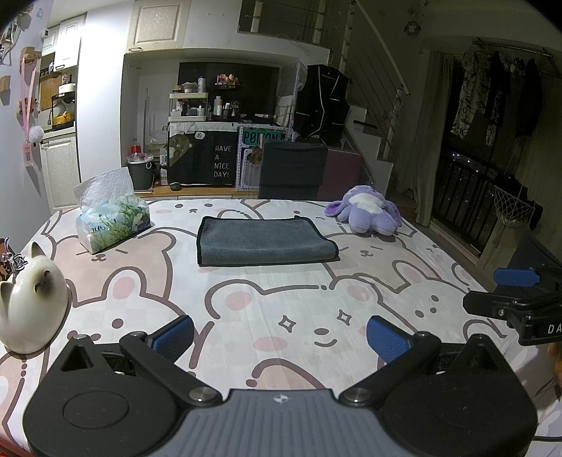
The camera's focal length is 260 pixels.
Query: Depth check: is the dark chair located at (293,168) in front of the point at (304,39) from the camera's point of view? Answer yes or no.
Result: yes
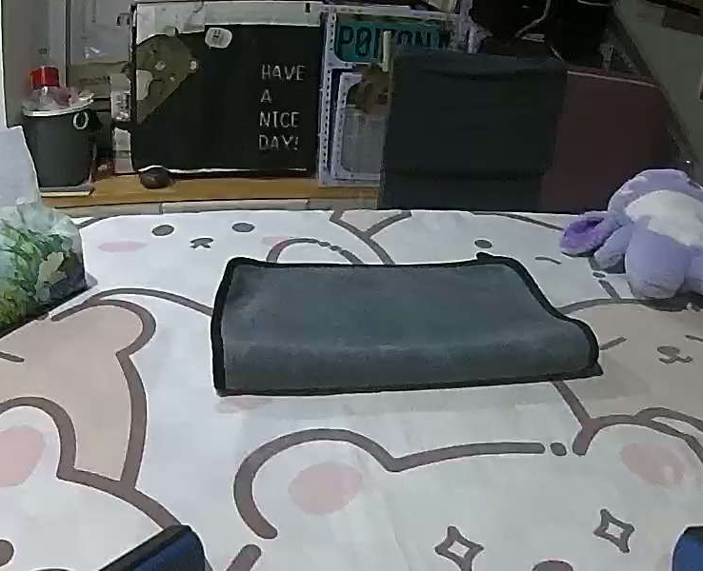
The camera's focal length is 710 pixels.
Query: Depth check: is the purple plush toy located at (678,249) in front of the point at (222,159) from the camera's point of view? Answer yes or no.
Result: yes
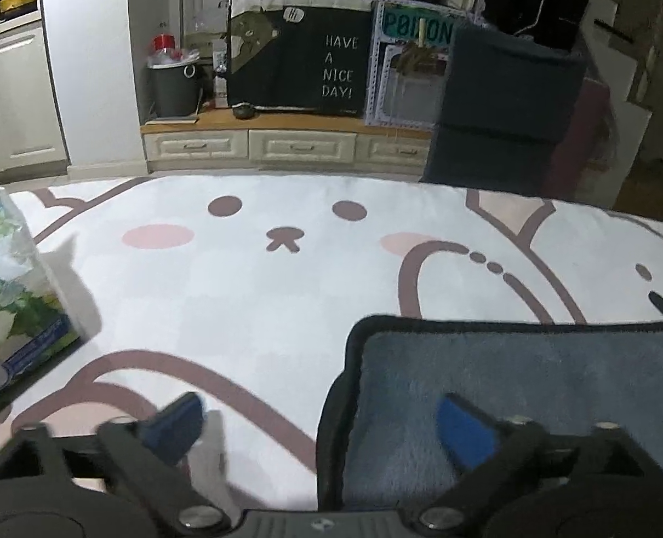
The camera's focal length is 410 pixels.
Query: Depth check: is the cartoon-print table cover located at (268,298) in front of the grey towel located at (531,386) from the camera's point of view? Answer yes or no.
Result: no
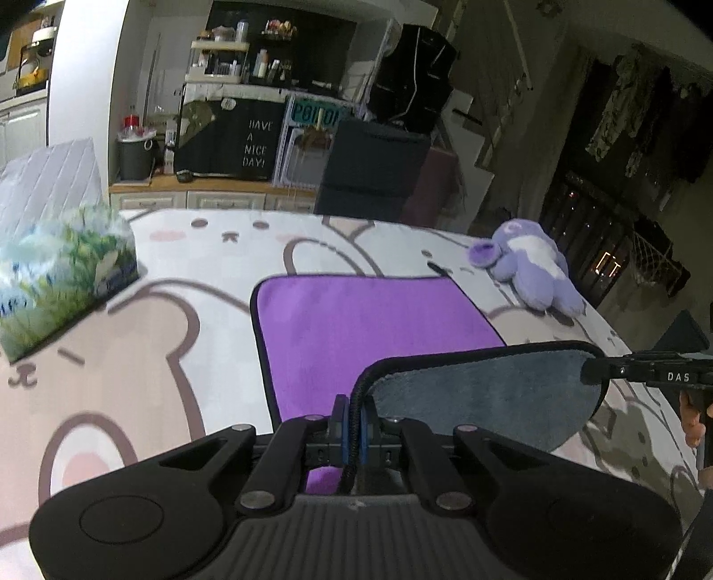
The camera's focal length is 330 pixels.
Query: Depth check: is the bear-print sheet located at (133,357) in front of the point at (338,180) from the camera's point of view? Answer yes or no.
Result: yes
